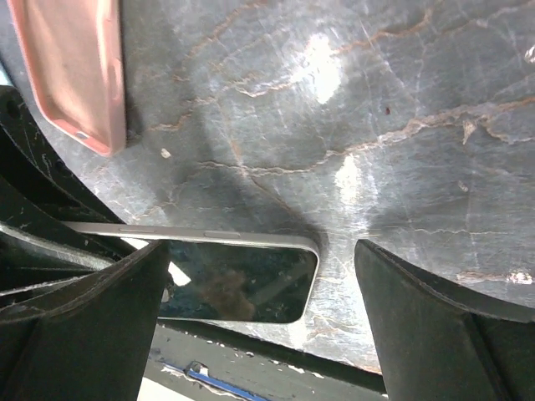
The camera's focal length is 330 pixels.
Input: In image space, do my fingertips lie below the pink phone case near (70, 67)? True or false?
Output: true
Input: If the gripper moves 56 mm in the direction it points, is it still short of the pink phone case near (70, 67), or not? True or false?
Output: true
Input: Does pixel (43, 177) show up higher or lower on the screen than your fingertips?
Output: higher
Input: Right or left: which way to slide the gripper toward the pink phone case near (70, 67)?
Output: left
